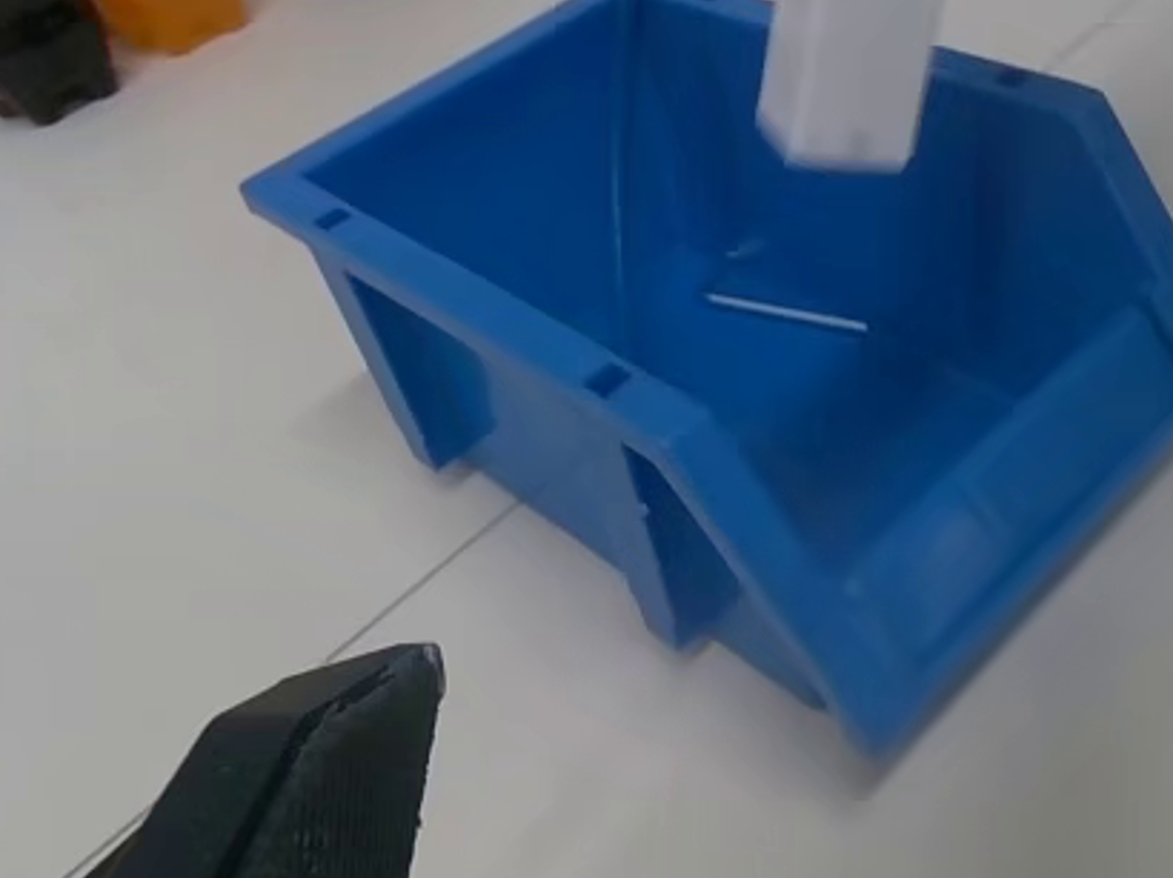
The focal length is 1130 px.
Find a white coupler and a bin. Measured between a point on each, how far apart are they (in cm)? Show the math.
White coupler: pixel (854, 32), depth ≈ 17.9 cm
Bin: pixel (685, 444), depth ≈ 18.1 cm
Difference in the image plane ≈ 7.1 cm
Depth difference = 18.1 - 17.9 = 0.2 cm
Total distance = √(difference in the image plane² + depth difference²) = √(7.1² + 0.2²) = 7.1 cm
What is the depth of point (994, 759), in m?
0.222
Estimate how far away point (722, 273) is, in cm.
32.5
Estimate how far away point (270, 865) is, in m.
0.067
